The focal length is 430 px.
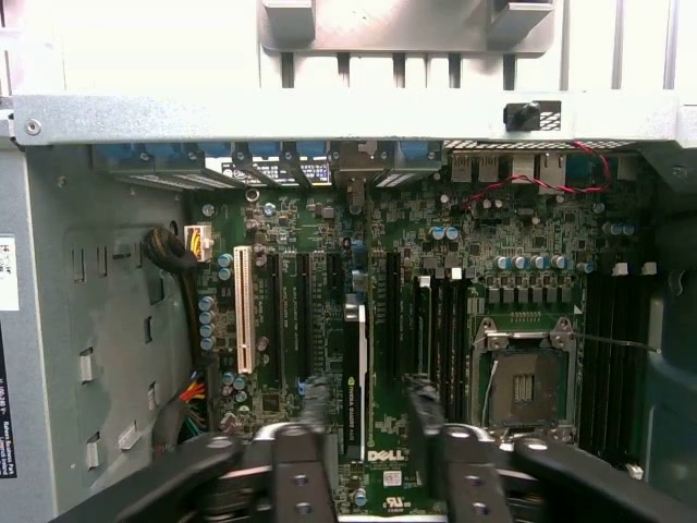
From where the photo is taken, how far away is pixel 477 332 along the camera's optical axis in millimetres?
304

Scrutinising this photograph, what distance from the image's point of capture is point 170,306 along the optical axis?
0.891 ft

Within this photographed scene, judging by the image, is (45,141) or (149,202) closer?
(45,141)

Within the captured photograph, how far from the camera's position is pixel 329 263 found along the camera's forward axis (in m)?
0.293

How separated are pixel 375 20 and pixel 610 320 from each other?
0.270 meters

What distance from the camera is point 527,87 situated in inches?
12.08

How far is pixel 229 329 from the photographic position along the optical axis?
300 millimetres

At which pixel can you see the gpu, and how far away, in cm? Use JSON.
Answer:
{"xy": [354, 376], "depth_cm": 23.4}

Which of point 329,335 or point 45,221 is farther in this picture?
point 329,335

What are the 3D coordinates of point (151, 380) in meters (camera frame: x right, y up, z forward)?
(-0.111, -0.065, 0.242)

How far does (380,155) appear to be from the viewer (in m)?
0.184

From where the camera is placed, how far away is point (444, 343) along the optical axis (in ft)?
0.990

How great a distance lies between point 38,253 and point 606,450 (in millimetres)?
368

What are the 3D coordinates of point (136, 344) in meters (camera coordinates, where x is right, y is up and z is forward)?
(-0.111, -0.041, 0.225)

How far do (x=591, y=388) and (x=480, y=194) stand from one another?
170 mm

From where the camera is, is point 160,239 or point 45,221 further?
point 160,239

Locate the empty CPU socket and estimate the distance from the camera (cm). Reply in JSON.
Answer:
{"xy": [525, 381], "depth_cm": 30.8}

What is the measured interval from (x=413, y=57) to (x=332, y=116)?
196 mm

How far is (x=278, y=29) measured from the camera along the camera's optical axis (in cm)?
28.3
